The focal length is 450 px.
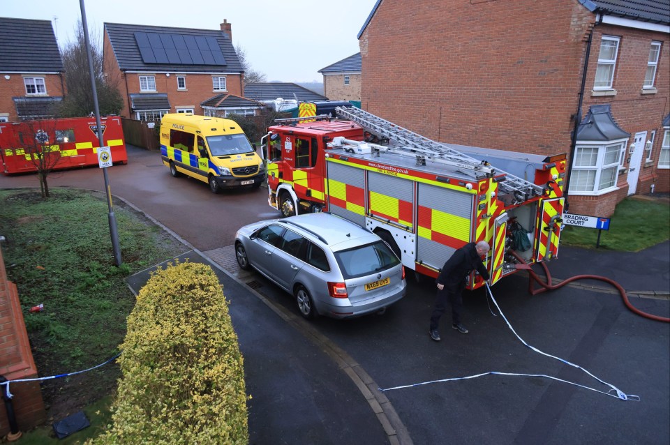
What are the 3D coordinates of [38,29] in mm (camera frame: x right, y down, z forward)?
(-21671, -14083, 32562)

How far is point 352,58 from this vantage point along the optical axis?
48.4 meters

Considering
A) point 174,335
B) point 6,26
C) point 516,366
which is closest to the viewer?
point 174,335

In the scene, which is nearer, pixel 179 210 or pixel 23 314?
pixel 23 314

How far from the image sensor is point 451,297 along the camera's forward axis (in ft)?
25.1

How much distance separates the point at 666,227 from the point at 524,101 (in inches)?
217

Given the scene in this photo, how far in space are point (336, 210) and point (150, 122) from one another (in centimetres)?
2144

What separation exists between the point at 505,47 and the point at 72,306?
1325 cm

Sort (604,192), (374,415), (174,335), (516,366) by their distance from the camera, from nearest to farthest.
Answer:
(174,335) < (374,415) < (516,366) < (604,192)

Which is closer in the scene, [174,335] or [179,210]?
[174,335]

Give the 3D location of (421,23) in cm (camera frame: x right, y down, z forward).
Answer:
(311, -714, 1599)

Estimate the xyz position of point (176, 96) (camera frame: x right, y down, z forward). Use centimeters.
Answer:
(-1309, -1038, 3678)

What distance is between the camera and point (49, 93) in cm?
3303

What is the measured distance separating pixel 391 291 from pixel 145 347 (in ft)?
14.4

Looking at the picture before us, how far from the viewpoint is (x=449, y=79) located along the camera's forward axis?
15.4 metres

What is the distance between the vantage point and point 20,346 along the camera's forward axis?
5148 mm

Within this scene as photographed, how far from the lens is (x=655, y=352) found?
7.18 meters

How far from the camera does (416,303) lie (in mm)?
8766

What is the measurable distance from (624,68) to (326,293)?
1243 centimetres

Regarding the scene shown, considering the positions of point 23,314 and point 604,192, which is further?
point 604,192

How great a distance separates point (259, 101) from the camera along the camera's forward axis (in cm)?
3709

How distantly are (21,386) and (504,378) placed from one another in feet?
20.0

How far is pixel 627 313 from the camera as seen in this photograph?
8367 millimetres
